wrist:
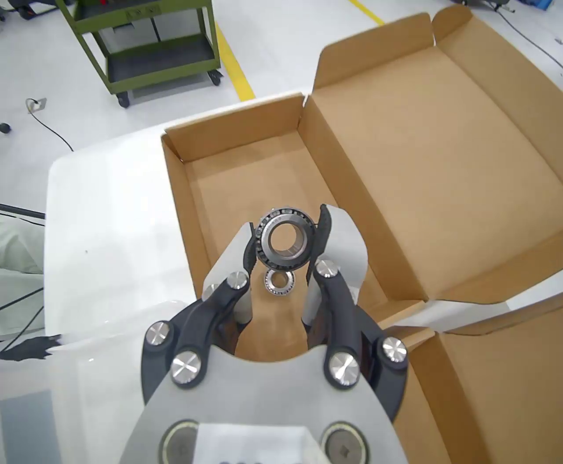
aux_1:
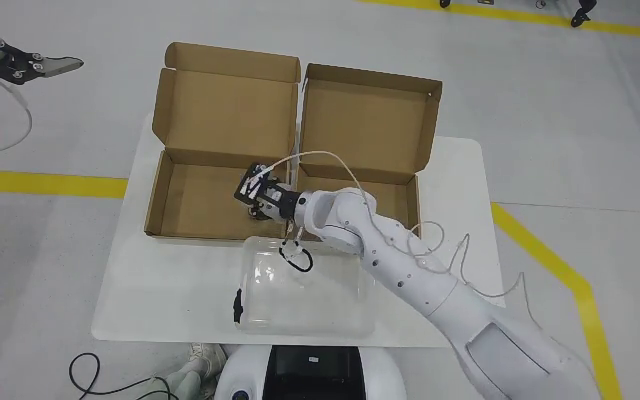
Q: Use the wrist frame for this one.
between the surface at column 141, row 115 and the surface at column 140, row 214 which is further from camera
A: Looks like the surface at column 141, row 115.
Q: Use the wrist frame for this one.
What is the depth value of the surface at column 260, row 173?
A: About 0.327 metres from the camera.
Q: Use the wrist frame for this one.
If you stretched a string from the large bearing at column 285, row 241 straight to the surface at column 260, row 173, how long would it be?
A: About 0.115 metres apart.
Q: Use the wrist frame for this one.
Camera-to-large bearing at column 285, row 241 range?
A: Around 0.287 metres.
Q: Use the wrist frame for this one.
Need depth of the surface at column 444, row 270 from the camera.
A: 0.204 metres from the camera.
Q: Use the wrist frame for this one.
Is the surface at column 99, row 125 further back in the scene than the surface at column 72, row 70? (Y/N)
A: N.
